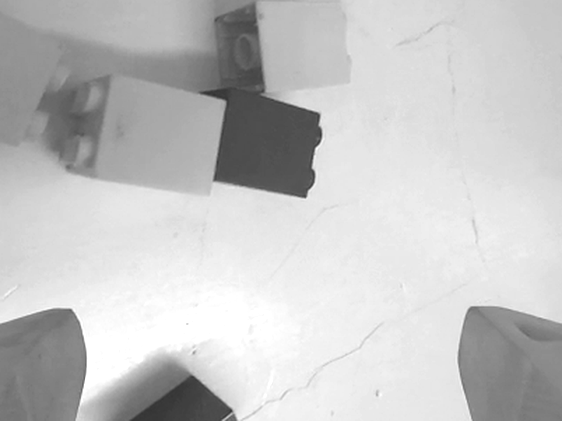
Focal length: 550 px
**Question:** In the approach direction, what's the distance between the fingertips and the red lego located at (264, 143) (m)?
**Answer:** 0.10 m

